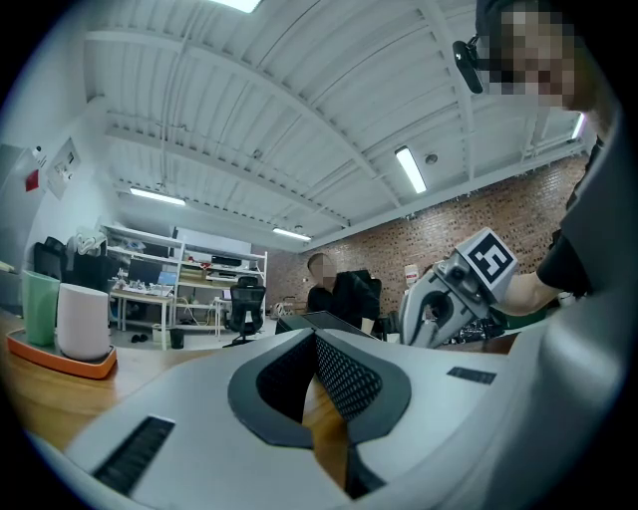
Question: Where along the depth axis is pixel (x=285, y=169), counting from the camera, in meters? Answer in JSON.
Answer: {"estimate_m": 2.299}

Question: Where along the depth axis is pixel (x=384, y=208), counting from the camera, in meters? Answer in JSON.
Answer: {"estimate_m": 3.510}

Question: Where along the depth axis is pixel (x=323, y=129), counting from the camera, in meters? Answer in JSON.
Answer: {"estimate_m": 1.476}

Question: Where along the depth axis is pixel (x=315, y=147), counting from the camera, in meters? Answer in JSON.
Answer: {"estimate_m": 1.910}

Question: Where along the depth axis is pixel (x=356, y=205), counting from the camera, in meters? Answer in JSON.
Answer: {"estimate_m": 3.433}

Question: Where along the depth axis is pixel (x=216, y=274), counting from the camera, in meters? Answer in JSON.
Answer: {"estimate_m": 3.007}

